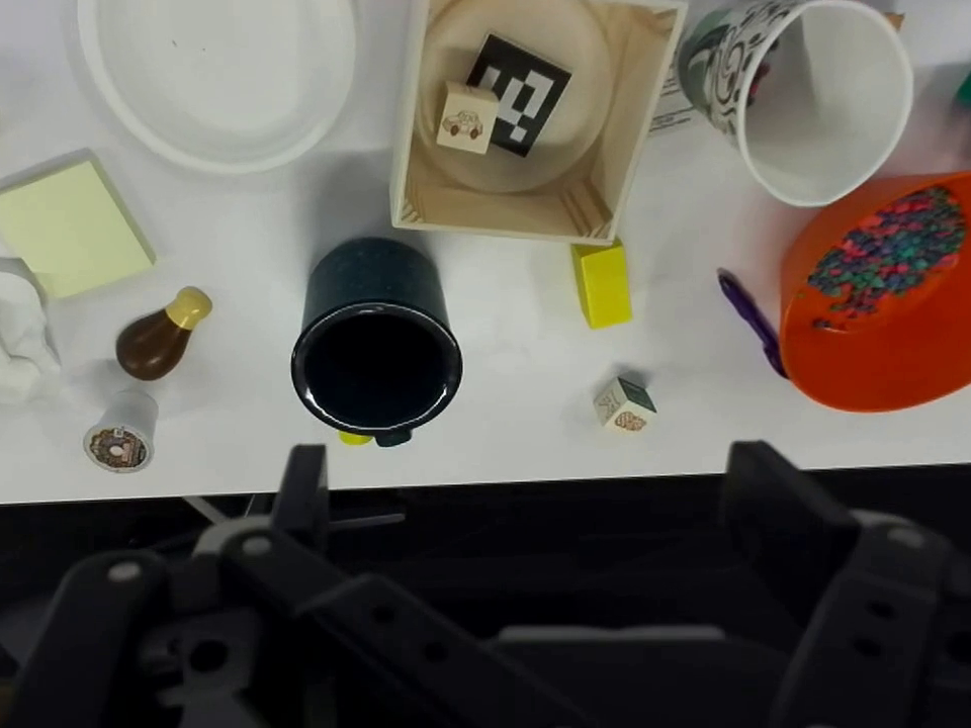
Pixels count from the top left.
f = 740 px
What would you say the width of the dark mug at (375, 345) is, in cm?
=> Roughly 9.8 cm
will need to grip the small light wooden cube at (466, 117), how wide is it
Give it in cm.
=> Roughly 3.0 cm
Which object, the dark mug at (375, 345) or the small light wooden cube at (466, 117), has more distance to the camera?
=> The dark mug
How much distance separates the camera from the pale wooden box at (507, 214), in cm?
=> Roughly 45.2 cm
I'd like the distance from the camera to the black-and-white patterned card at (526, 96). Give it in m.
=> Roughly 0.435 m
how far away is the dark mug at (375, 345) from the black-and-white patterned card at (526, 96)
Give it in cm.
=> Roughly 18.2 cm
